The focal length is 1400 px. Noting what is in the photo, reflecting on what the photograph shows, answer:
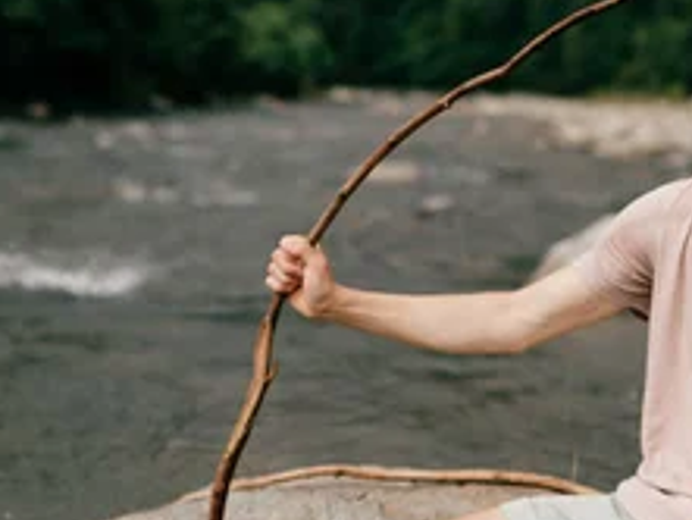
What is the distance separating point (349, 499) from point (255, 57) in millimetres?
62637

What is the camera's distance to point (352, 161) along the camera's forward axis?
953 inches

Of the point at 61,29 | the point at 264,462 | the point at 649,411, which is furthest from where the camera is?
the point at 61,29

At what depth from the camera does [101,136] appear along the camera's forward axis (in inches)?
1116

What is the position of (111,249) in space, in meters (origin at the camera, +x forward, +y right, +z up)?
(12.56, -2.11, 0.09)

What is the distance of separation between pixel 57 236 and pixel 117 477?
7552 millimetres

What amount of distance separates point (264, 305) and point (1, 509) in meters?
5.09

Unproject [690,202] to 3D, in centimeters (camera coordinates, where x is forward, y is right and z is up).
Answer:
(312, 76, 13)

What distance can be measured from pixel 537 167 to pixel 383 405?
1672 cm

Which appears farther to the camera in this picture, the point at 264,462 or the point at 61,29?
the point at 61,29

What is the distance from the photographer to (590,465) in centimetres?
631

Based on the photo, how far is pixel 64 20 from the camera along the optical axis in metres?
41.9

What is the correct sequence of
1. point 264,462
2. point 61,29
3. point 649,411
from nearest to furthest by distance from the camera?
point 649,411
point 264,462
point 61,29

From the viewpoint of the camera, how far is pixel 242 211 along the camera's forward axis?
15.9 metres

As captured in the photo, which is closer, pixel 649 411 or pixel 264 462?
pixel 649 411

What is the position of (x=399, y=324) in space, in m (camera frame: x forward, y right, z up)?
(3.41, 0.13, -0.16)

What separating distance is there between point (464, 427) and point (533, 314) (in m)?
3.67

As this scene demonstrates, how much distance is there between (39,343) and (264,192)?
973 cm

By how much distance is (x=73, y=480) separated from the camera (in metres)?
5.87

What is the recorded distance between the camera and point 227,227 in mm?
14496

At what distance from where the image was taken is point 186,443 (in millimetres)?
6590

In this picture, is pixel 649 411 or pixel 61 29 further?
pixel 61 29

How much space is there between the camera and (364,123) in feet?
135
